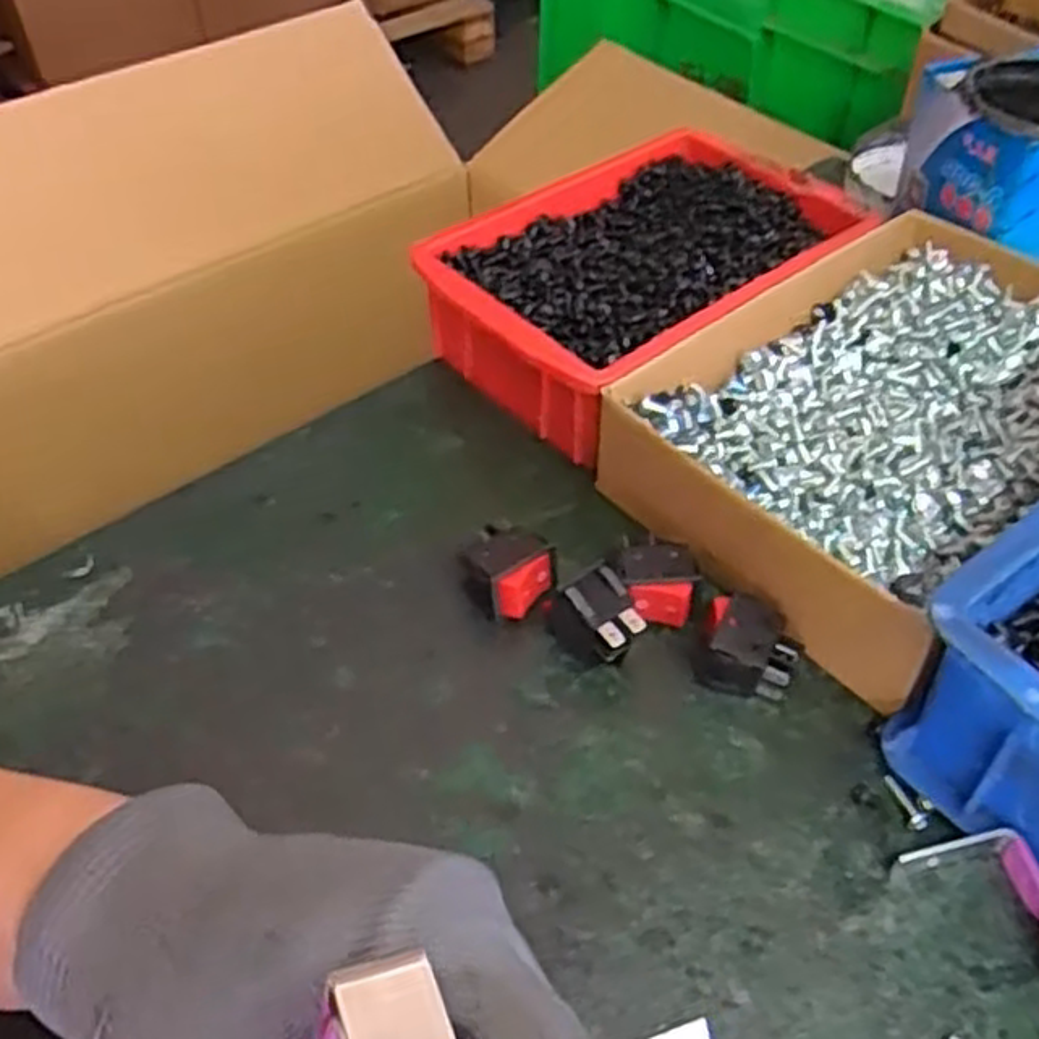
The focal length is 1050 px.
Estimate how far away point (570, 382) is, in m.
0.483
